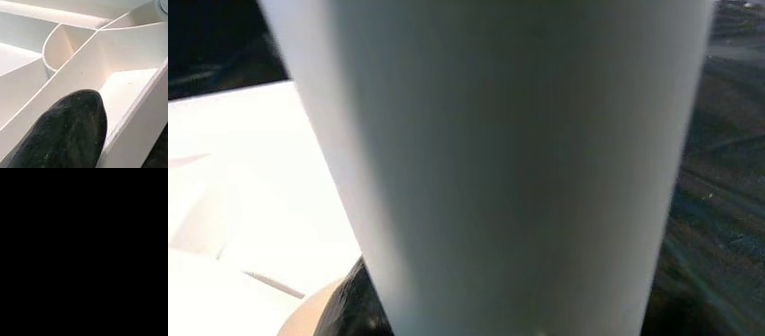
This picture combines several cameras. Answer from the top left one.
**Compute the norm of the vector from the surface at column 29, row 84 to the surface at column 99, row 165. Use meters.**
0.092 meters

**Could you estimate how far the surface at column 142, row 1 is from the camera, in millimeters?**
198 millimeters

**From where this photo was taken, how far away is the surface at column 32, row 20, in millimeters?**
210 millimeters

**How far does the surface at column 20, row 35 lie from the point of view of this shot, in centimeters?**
22.7 centimeters

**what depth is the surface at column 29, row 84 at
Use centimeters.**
18.5 centimeters

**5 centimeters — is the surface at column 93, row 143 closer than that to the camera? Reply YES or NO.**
NO

